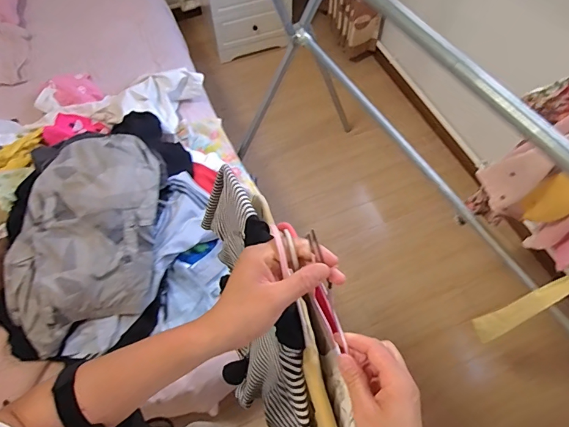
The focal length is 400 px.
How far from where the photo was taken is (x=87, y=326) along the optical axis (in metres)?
0.910

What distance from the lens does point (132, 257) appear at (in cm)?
92.6

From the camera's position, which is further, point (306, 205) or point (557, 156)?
point (306, 205)

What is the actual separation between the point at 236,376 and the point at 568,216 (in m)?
0.671

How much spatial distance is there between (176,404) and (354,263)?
2.858 feet

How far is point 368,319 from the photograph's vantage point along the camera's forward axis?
5.076ft

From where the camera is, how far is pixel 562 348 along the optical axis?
1.420 metres

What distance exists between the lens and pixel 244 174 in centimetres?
130.2

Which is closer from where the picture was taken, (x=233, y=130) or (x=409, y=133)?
(x=233, y=130)

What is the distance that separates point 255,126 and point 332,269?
128.4 cm

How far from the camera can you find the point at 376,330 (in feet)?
4.987

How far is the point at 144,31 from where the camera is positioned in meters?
1.518

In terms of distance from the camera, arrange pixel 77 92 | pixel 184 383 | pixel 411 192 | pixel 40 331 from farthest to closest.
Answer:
pixel 411 192 > pixel 77 92 > pixel 184 383 > pixel 40 331

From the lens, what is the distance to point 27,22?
1506 mm

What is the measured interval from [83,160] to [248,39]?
1389mm

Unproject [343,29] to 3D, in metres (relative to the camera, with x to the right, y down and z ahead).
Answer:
(0.300, -0.938, 2.059)

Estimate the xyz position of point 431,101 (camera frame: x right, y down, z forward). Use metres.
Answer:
(0.706, -0.539, 1.959)

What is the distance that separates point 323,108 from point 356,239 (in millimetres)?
715

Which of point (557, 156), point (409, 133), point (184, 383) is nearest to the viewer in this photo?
point (557, 156)

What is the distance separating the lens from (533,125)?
44.7cm

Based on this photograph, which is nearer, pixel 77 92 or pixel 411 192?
pixel 77 92

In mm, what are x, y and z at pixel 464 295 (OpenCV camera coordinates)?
(673, 306, 1535)

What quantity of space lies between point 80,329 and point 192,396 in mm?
335
